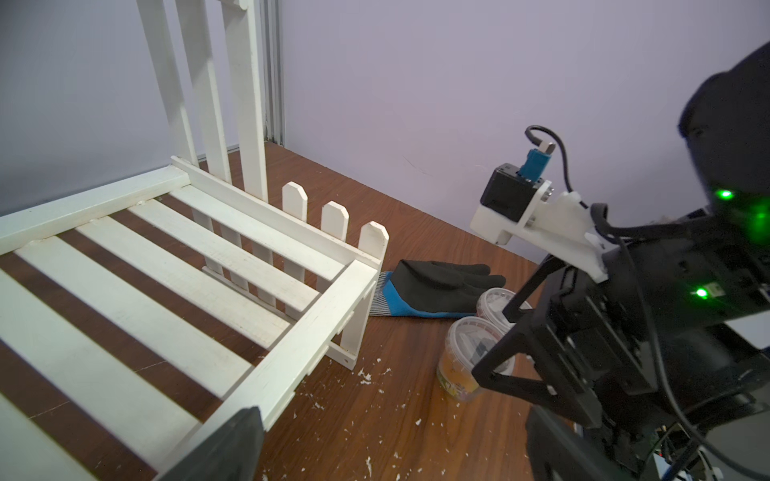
What side-to-side motion aligns the claw with the lid at (x=474, y=334) (millimeters)? Use signs: + is right. Answer: +95
Quick check: fingertips to the lid at (x=474, y=334), along the approach axis, how far (millimeters)? Answer: 163
